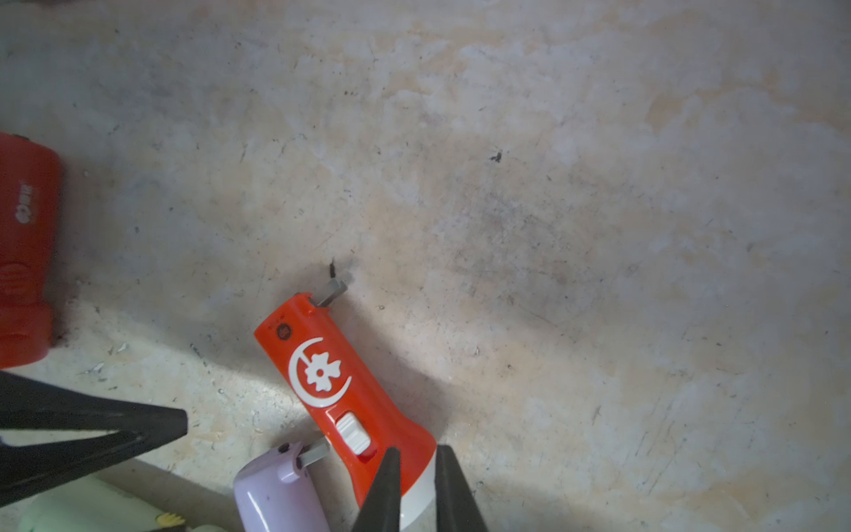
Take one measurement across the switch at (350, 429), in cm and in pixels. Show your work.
Real size ≈ 1.8 cm
Opposite edges: (342, 417), (365, 450)
Size in the image = √((365 - 342)² + (450 - 417)²) = 40 px
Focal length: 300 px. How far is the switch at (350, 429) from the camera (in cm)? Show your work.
Distance = focal length · real size / size in the image = 300 · 1.8 / 40 = 13.5 cm
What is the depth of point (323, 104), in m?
0.169
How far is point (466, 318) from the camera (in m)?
0.170
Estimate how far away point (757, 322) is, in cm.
15.7
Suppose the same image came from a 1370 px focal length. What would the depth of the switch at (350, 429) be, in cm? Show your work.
Distance = focal length · real size / size in the image = 1370 · 1.8 / 40 = 61.6 cm
